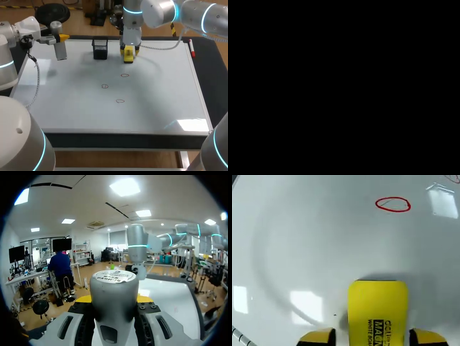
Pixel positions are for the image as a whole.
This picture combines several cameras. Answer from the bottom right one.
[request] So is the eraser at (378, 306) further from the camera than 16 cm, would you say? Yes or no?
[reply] no
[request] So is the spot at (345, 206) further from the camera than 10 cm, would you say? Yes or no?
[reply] yes
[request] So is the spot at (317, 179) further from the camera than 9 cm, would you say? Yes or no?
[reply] yes
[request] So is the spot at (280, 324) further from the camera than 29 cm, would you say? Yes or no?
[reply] no
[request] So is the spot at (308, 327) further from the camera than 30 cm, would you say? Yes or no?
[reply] no
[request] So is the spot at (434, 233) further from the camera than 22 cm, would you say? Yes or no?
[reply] no
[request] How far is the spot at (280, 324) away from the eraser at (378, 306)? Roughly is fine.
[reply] I get 12 cm.
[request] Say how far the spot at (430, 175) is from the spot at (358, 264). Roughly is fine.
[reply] Roughly 16 cm.
